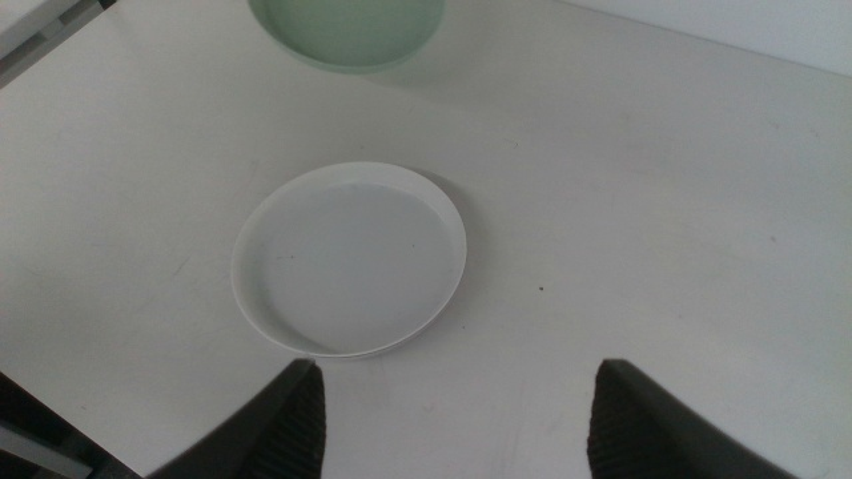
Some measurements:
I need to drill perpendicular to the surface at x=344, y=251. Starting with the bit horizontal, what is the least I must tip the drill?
90 degrees.

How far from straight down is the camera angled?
35 degrees.

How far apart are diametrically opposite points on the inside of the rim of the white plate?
6.9 inches.

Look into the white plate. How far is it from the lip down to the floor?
0.6 inches.

